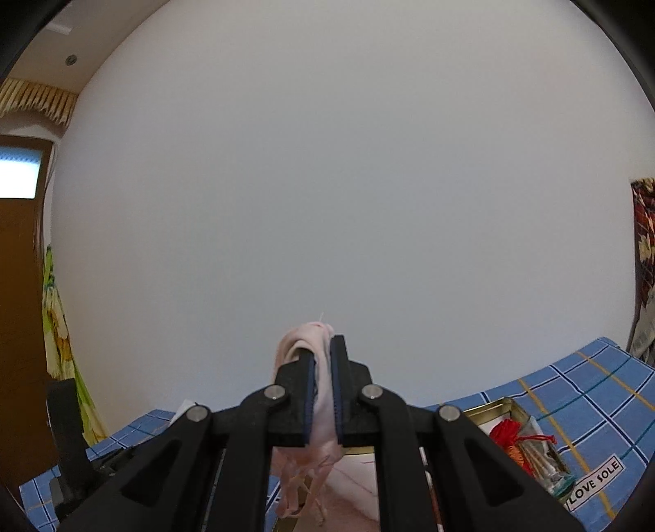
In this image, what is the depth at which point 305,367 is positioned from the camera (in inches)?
3.86

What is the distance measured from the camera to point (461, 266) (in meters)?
0.315

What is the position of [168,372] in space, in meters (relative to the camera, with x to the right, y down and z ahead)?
(-0.383, 0.227, 0.517)

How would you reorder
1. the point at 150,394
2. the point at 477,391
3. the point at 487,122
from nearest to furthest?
the point at 487,122
the point at 477,391
the point at 150,394

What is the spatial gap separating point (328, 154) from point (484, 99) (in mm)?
270

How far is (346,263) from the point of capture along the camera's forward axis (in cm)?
36.1

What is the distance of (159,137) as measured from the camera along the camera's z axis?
39.4 centimetres

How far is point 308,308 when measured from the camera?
387mm

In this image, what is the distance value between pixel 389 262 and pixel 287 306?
0.566ft

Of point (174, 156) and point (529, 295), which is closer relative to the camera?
point (529, 295)

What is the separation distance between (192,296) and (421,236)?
424 millimetres

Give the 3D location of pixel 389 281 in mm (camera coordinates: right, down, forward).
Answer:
(99, -1, 348)

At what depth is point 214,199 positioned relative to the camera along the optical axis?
1.296ft

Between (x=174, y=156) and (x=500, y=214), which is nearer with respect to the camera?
(x=500, y=214)

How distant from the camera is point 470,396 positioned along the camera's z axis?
13.11 inches

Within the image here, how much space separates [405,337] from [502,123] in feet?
1.217

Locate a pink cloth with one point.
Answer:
(324, 393)

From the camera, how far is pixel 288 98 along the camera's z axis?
0.313 m
